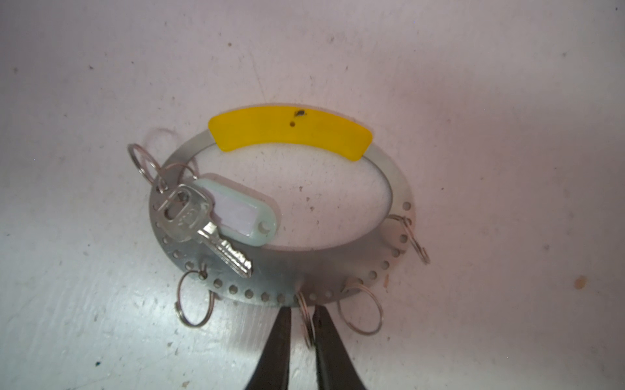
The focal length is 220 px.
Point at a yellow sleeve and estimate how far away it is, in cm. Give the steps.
Pixel: (291, 131)
Opposite edges: (208, 125), (372, 137)
Apparent size = √((372 - 208)² + (137 - 125)²) = 164 px
Real size ≈ 8.3 cm
Depth = focal length · real size / apparent size = 220 · 8.3 / 164 = 11.1 cm
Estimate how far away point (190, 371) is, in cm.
11.0
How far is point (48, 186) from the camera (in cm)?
10.9
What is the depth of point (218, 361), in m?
0.111
